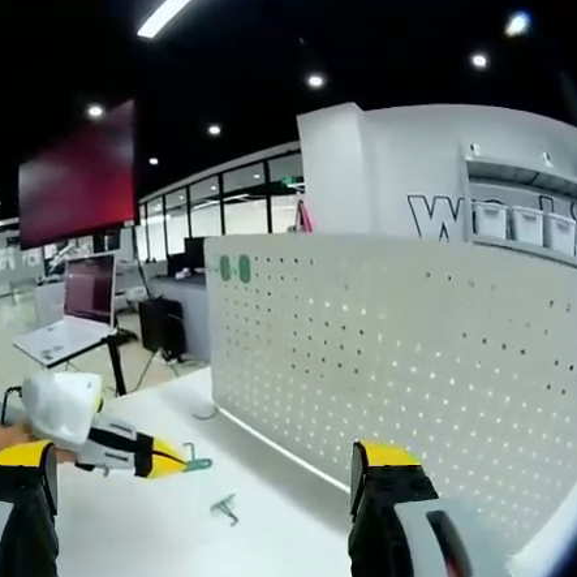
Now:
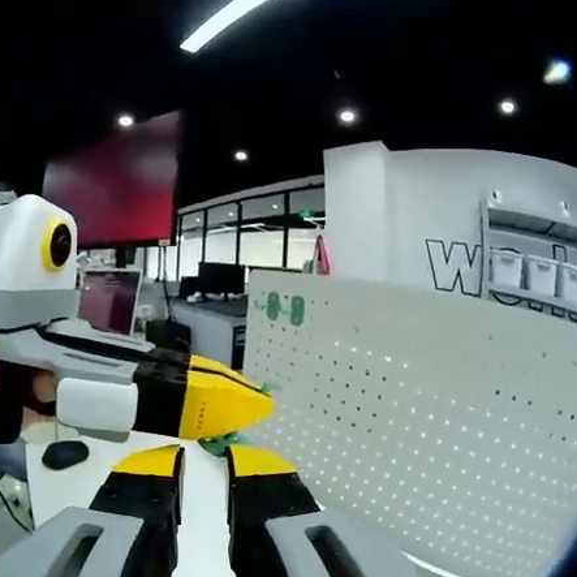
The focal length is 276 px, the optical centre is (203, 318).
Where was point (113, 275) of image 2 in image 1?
[92, 260]
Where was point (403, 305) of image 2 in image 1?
[338, 249]
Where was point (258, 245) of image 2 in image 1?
[243, 215]
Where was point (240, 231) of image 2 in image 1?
[223, 204]
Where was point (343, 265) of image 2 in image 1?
[326, 226]
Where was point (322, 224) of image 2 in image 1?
[302, 189]
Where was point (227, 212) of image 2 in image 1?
[209, 187]
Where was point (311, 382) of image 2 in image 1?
[269, 333]
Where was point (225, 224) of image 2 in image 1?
[209, 199]
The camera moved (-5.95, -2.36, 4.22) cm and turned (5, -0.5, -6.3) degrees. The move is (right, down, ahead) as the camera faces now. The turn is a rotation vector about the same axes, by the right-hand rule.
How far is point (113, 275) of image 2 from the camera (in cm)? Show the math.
In image 1: (92, 260)
Lens distortion: too large to triangulate
Depth by eye ~ 83.1 cm
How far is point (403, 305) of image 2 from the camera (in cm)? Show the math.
In image 1: (338, 249)
Lens distortion: too large to triangulate
Depth by eye ~ 26.0 cm
